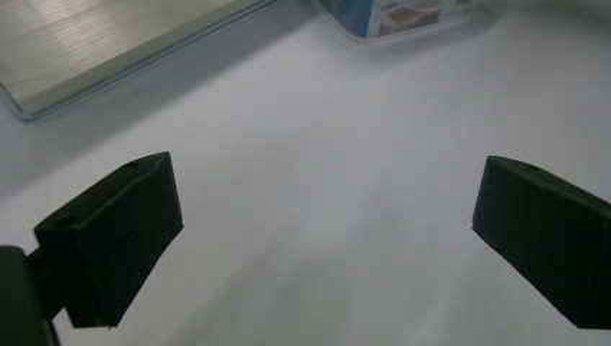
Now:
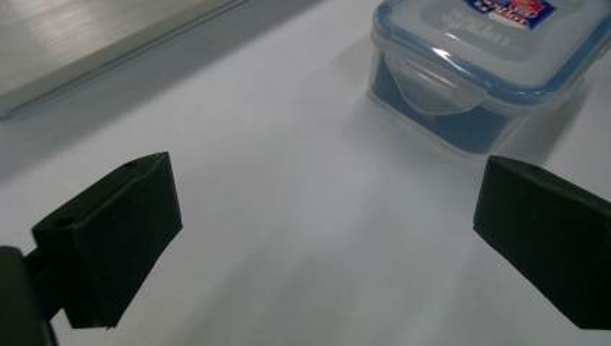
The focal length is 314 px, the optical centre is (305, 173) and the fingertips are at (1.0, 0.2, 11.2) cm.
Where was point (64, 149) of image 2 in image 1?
[88, 150]
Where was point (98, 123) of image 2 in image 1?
[121, 125]
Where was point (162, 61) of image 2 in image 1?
[182, 64]
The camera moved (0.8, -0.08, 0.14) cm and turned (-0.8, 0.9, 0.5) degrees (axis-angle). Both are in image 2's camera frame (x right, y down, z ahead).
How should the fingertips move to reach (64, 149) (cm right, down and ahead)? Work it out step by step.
Match in image 1: (88, 150)
Lens distortion: small
Corrected for the turn = (88, 150) rotated by (0.8, -0.9, -0.5) degrees = (80, 147)
Disparity in x = 80 - 64 = 16 px
Pixels from centre = 80 - 305 = -225 px
Depth = (focal length * move right - pixels from centre * move ahead) / disparity = (314 * 0.8 - (-225) * 0.14) / 16 = (251.2 - (-31.5)) / 16 = 282.7 / 16 = 17.7 cm
Right of the camera ~ -13.8 cm
Down from the camera ~ -1.4 cm
From the fingertips = (right, down, depth) - fingertips = (-13.8, -1.4, 17.7) - (1.0, 0.2, 11.2) = (-14.8, -1.6, 6.5) cm
Between the fingers? no
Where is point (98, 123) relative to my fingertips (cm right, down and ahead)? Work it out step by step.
Match in image 1: (121, 125)
Lens distortion: small
Corrected for the turn = (121, 125) rotated by (0.8, -0.9, -0.5) degrees = (113, 122)
Disparity in x = 113 - 98 = 15 px
Pixels from centre = 113 - 305 = -192 px
Depth = (focal length * move right - pixels from centre * move ahead) / disparity = (314 * 0.8 - (-192) * 0.14) / 15 = (251.2 - (-26.88)) / 15 = 278.08 / 15 = 18.5 cm
Right of the camera = (x - centre x) * depth / focal length = (98 - 305) * 18.5 / 314 = -12.2 cm
Down from the camera = (y - centre y) * depth / focal length = (123 - 173) * 18.5 / 314 = -2.9 cm
From the fingertips = (right, down, depth) - fingertips = (-12.2, -2.9, 18.5) - (1.0, 0.2, 11.2) = (-13.2, -3.1, 7.3) cm
Between the fingers? no
